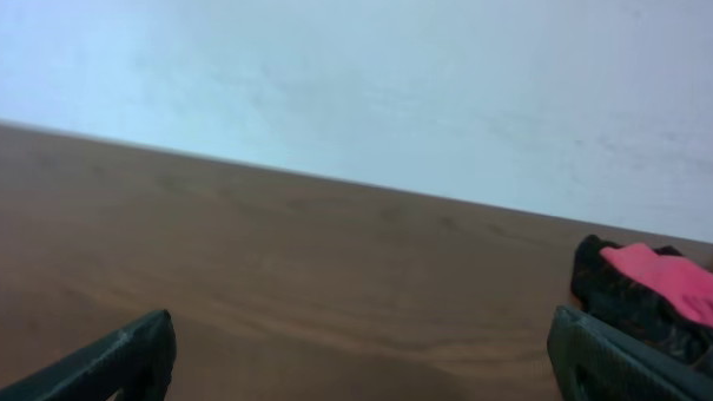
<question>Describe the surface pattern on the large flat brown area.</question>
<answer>wood-like grain</answer>
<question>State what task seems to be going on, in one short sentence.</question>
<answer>The open gripper is over a table with a cloth-like item to one side, but the task isn't clear.</answer>
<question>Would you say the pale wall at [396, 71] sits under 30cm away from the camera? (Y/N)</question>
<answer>N</answer>
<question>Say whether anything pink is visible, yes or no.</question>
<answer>yes, at the right edge</answer>
